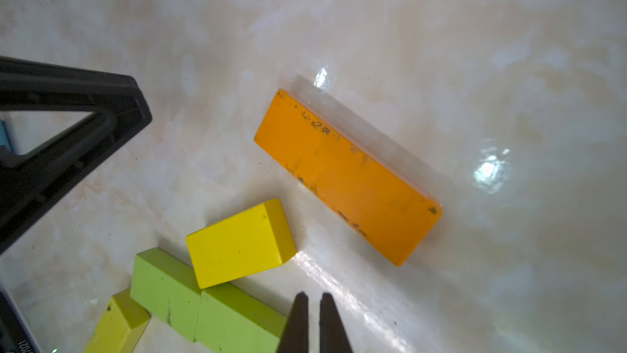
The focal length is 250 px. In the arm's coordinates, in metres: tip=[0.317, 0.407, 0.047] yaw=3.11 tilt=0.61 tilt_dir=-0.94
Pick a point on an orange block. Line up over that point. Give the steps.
Orange block: pixel (392, 215)
Spot straight below the gripper: (346, 278)
Gap right in the image: about 0.024 m
Gap up in the image: about 0.034 m
Image right, in the arm's axes = (cos(yaw), sin(yaw)) = (cos(3.11), sin(3.11)) = (-1.000, 0.032)
Image up, in the arm's axes = (-sin(yaw), cos(yaw)) = (-0.032, -1.000)
Move = gap right * image right + gap up * image up = 0.024 * (-1.000, 0.032) + 0.034 * (-0.032, -1.000) = (-0.025, -0.033) m
New position = tip + move = (0.317, 0.407) + (-0.025, -0.033) = (0.292, 0.374) m
Length of the move = sqrt((-0.025)^2 + (-0.033)^2) = 0.041 m
Lined up already (within 0.02 m)? 0.041 >= 0.02, so no
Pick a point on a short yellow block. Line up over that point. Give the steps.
Short yellow block: pixel (246, 244)
Spot straight below the gripper: (346, 278)
Gap right in the image: about -0.049 m
Gap up in the image: about 0.013 m
Image right, in the arm's axes = (cos(yaw), sin(yaw)) = (cos(3.11), sin(3.11)) = (-1.000, 0.032)
Image up, in the arm's axes = (-sin(yaw), cos(yaw)) = (-0.032, -1.000)
Move = gap right * image right + gap up * image up = -0.049 * (-1.000, 0.032) + 0.013 * (-0.032, -1.000) = (0.049, -0.015) m
New position = tip + move = (0.317, 0.407) + (0.049, -0.015) = (0.366, 0.392) m
Length of the move = sqrt(0.049^2 + (-0.015)^2) = 0.051 m
Lined up already (within 0.02 m)? 0.051 >= 0.02, so no
